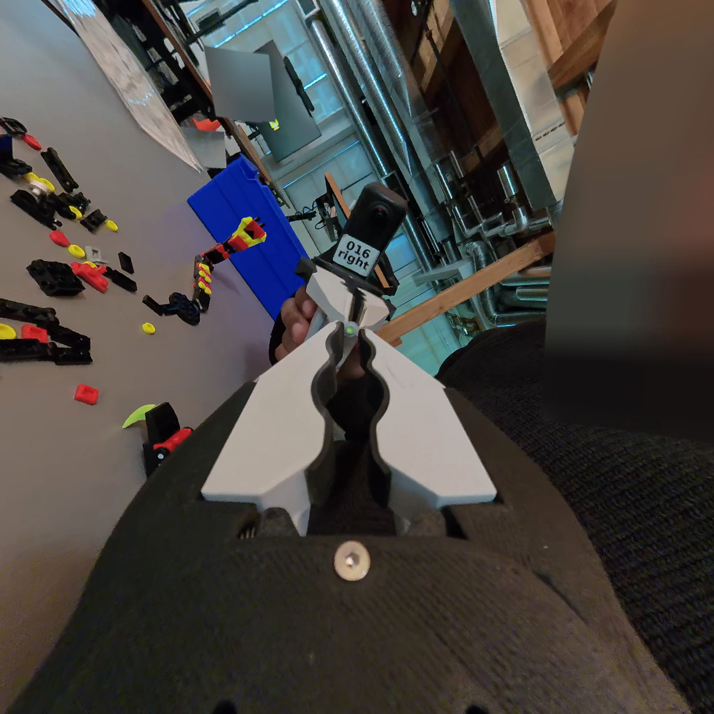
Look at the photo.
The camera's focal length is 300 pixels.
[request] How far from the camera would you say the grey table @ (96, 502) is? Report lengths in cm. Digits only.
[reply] 12.6
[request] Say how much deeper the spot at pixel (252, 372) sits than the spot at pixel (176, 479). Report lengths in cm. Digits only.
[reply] 27.1
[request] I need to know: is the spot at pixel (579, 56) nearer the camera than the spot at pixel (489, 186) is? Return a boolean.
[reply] true
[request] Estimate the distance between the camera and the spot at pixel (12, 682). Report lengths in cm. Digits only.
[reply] 8.4
